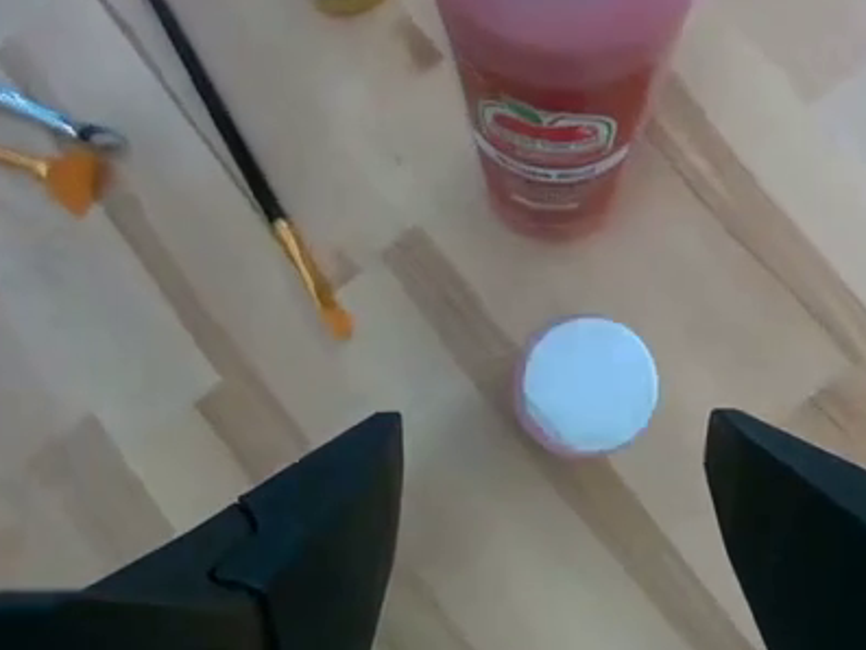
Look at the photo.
> Estimate the vertical offset, in the tool frame, from the end-effector axis to the larger pink bottle near x=561, y=70. Round it.
5 cm up.
> How much reach is still needed along the approach axis to get level with the larger pink bottle near x=561, y=70? Round it.
Approximately 3 cm.
> What's the z-distance of the small pink bottle near x=590, y=384 from the camera? Round it.
Approximately 14 cm.
